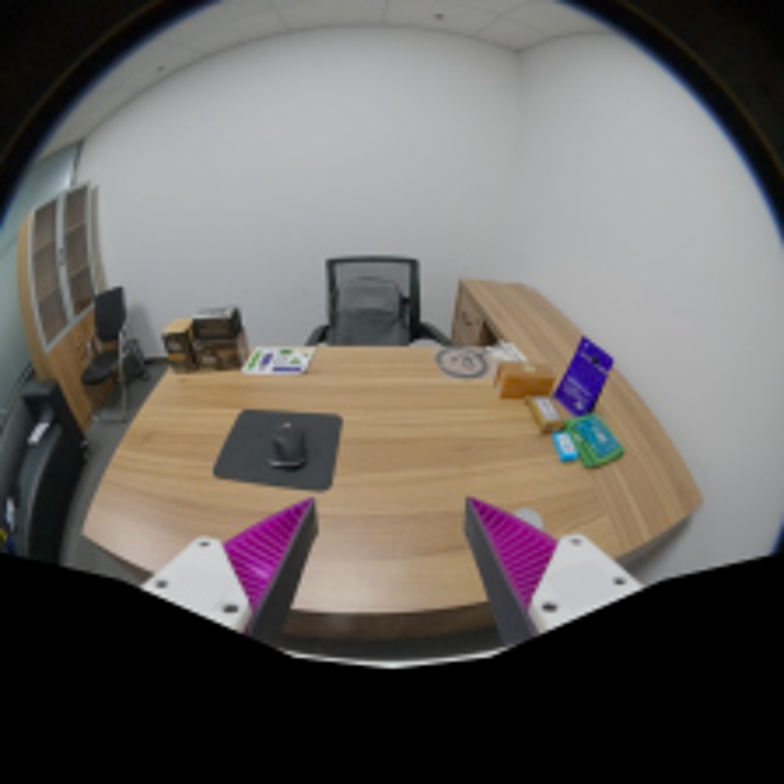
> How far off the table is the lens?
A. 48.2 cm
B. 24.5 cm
A.
